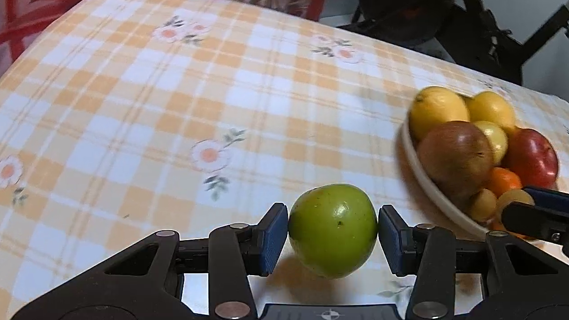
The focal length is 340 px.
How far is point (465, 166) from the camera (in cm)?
23.3
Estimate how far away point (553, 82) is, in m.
1.229
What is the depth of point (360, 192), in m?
0.157
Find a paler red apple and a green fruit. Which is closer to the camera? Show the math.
Paler red apple: pixel (531, 157), depth: about 27.3 cm
Green fruit: pixel (331, 221), depth: about 14.1 cm
Compare the depths: 14.1 < 27.3
Closer to the camera: green fruit
